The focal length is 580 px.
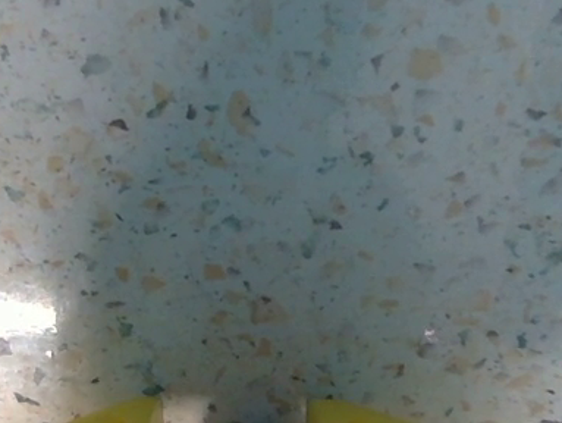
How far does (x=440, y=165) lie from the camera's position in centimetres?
8.0

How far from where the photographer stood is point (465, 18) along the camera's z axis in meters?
0.074

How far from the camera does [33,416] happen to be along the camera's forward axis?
0.090 metres

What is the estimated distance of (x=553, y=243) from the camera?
8.5 centimetres

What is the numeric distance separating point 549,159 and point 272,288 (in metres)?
0.042

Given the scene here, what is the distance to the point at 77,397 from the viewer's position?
0.089m

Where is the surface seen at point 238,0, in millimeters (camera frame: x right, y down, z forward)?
(-5, -26, 71)

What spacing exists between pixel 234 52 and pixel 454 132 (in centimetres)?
3.1

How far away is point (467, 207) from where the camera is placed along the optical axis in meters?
0.082

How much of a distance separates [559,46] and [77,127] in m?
0.063

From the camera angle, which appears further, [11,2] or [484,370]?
[484,370]

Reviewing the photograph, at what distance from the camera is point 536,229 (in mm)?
84

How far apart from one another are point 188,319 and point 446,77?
0.049 meters

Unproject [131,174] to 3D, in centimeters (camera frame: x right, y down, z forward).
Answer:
(-2.1, -0.5, 7.7)

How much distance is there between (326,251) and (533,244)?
0.029 meters

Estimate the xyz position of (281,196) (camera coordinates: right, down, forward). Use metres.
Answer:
(0.000, -0.002, 0.080)

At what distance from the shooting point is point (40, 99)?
0.073 m

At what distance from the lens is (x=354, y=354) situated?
8.9cm
